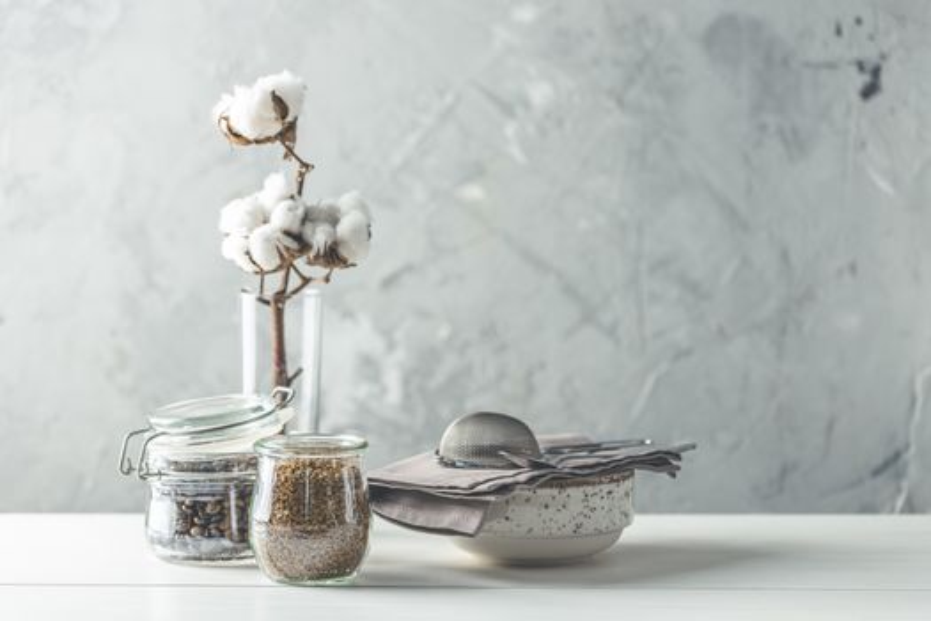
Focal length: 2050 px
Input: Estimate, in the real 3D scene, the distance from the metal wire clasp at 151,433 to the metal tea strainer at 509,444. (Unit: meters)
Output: Close to 0.220m.
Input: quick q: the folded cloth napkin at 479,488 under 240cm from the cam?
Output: Yep.
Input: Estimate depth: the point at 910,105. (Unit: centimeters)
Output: The depth is 159.9cm.
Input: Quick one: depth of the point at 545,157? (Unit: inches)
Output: It's roughly 62.7in from the lens.
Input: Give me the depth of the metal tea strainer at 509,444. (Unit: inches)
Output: Approximately 49.7in.
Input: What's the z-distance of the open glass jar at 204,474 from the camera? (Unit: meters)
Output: Close to 1.238m.
